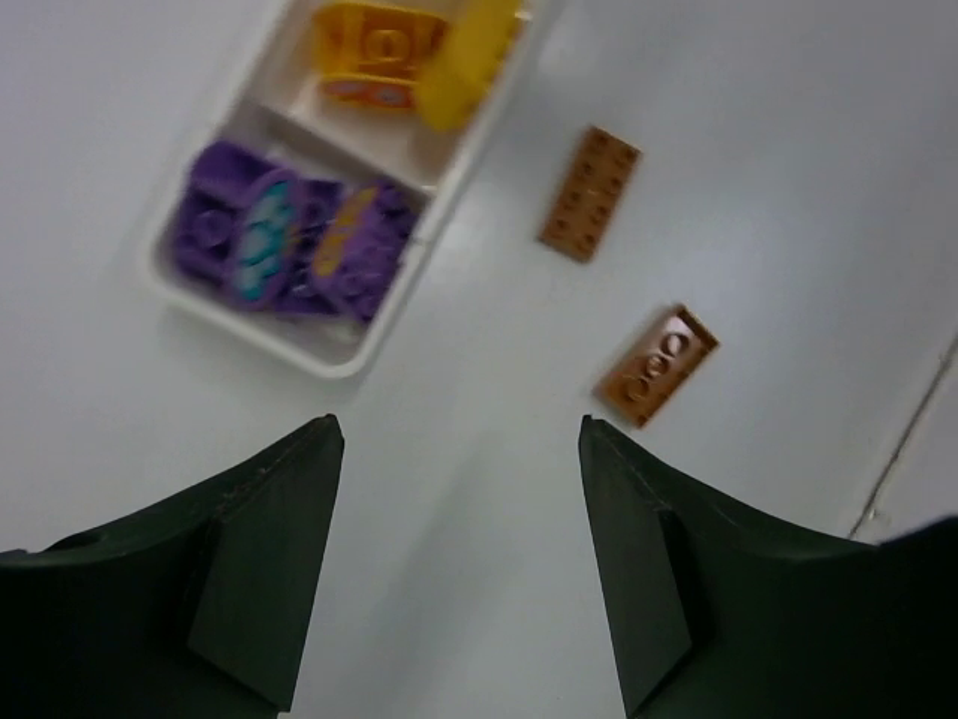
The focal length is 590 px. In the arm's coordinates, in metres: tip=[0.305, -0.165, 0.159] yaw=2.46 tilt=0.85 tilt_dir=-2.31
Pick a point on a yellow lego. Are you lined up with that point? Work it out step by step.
Yellow lego: pixel (370, 48)
Spot straight below the gripper: (451, 389)
Gap right in the picture ≈ -0.033 m
Gap up in the picture ≈ 0.151 m
Picture right, in the arm's axes = (cos(yaw), sin(yaw)) = (cos(2.46), sin(2.46)) = (-0.777, 0.630)
Picture up, in the arm's axes = (-sin(yaw), cos(yaw)) = (-0.630, -0.777)
Move = gap right × picture right + gap up × picture up = -0.033 × (-0.777, 0.630) + 0.151 × (-0.630, -0.777) = (-0.069, -0.138) m
New position = tip + move = (0.305, -0.165) + (-0.069, -0.138) = (0.236, -0.303) m
Distance to move = √((-0.069)² + (-0.138)²) = 0.154 m
Lined up (within 0.02 m)? 0.154 ≥ 0.02, so no
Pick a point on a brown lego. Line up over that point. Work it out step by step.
Brown lego: pixel (674, 348)
Spot straight below the gripper: (451, 389)
Gap right in the picture ≈ 0.119 m
Gap up in the picture ≈ 0.021 m
Picture right, in the arm's axes = (cos(yaw), sin(yaw)) = (cos(2.46), sin(2.46)) = (-0.777, 0.630)
Picture up, in the arm's axes = (-sin(yaw), cos(yaw)) = (-0.630, -0.777)
Move = gap right × picture right + gap up × picture up = 0.119 × (-0.777, 0.630) + 0.021 × (-0.630, -0.777) = (-0.106, 0.059) m
New position = tip + move = (0.305, -0.165) + (-0.106, 0.059) = (0.199, -0.106) m
Distance to move = √((-0.106)² + 0.059²) = 0.121 m
Already lined up (within 0.02 m)? 0.121 ≥ 0.02, so no
